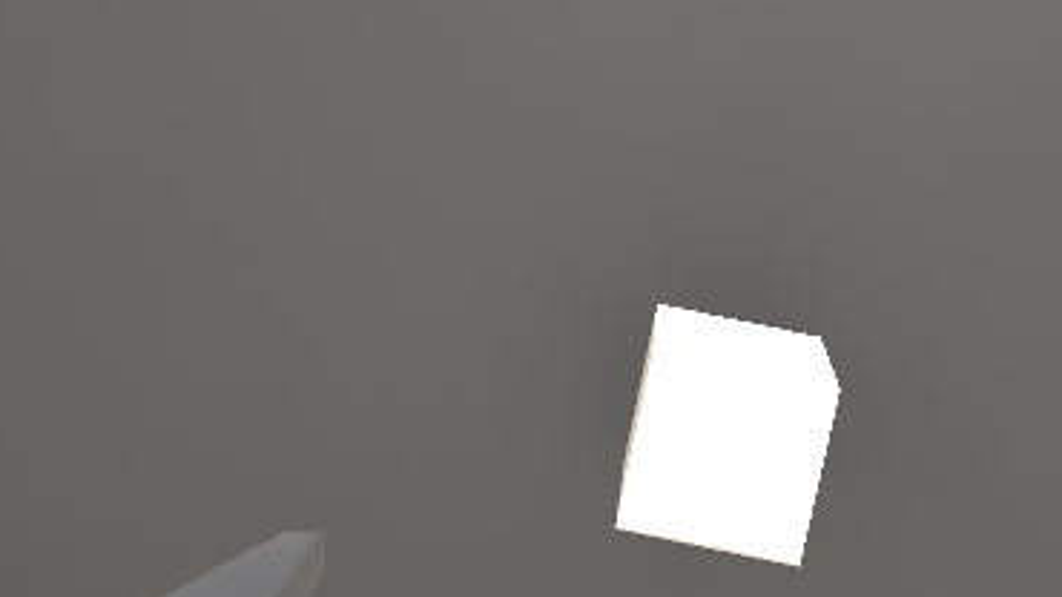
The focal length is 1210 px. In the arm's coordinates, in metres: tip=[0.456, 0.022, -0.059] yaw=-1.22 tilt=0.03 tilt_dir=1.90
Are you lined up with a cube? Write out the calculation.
Cube: at (727, 434)
Going straight down, the gripper lands at: (712, 433)
Offset right in the image ≈ 0.002 m
Offset up in the image ≈ -0.001 m
Image right, in the arm's axes = (cos(yaw), sin(yaw)) = (cos(-1.22), sin(-1.22)) = (0.344, -0.939)
Image up, in the arm's axes = (-sin(yaw), cos(yaw)) = (0.939, 0.344)
Move = offset right × image right + offset up × image up = 0.002 × (0.344, -0.939) + (-0.001) × (0.939, 0.344) = (0.000, -0.002) m
Target = tip + move = (0.456, 0.022) + (0.000, -0.002) = (0.456, 0.020) m
Distance to move = √(0.000² + (-0.002)²) = 0.002 m
Lined up (within 0.02 m)? 0.002 < 0.02, so yes
